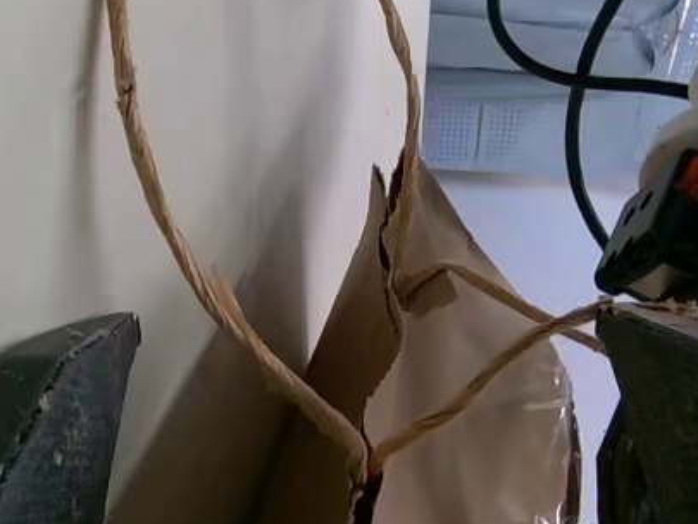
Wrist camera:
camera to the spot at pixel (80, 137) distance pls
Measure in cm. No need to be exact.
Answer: I'd say 10 cm.
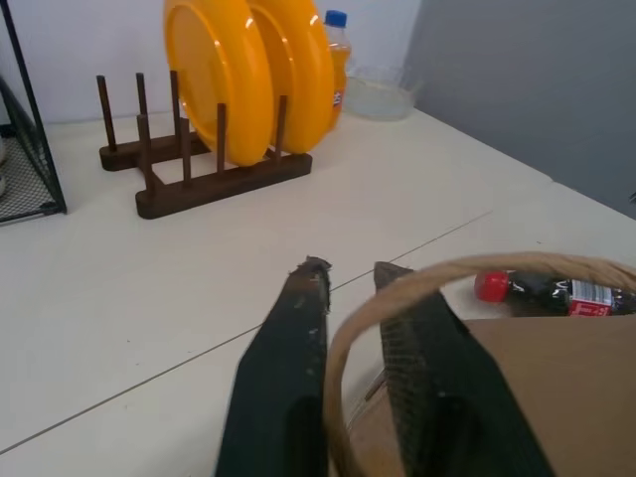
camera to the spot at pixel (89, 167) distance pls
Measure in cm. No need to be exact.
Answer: I'd say 40 cm.
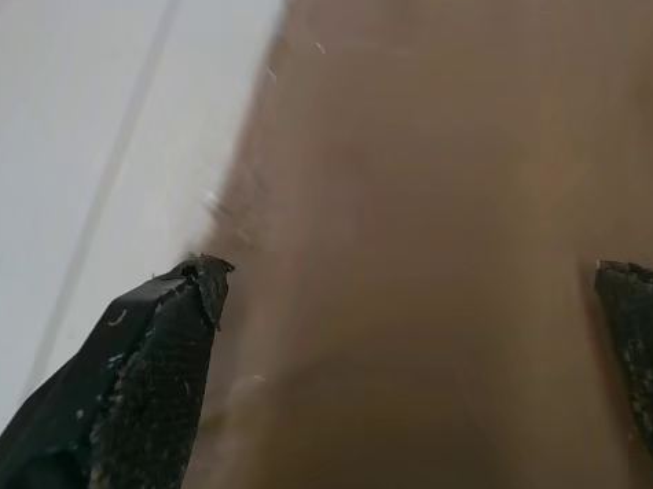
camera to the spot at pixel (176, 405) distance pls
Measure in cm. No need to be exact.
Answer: I'd say 8 cm.
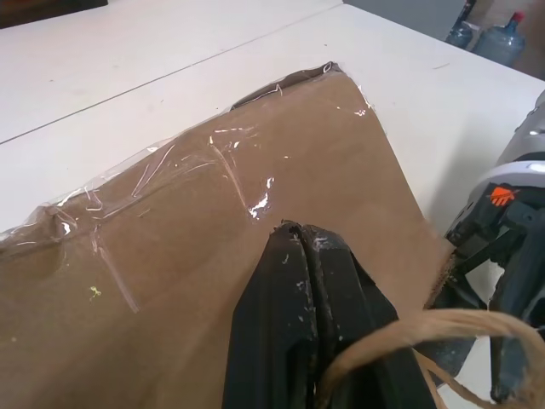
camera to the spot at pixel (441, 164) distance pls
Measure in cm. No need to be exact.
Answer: I'd say 28 cm.
